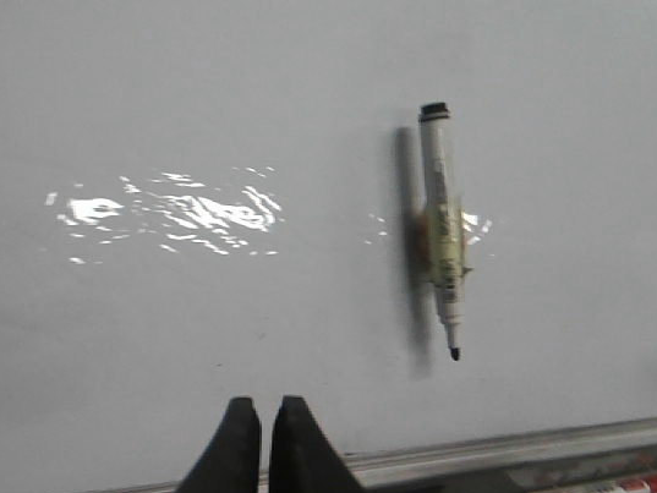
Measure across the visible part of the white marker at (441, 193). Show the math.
True span ≈ 13.4 cm
Edges: (435, 103), (454, 359)
Span in the image = sqrt((454 - 435)^2 + (359 - 103)^2) = 257 px
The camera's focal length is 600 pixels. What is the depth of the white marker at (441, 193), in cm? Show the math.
Distance from the camera = focal length * true span / span in the image = 600 * 13.4 / 257 = 31.3 cm
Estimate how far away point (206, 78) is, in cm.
28.1
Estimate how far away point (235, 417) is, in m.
0.103
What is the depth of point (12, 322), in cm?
25.9
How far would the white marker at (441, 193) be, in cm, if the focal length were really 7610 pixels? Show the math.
Distance from the camera = focal length * true span / span in the image = 7610 * 13.4 / 257 = 396.8 cm
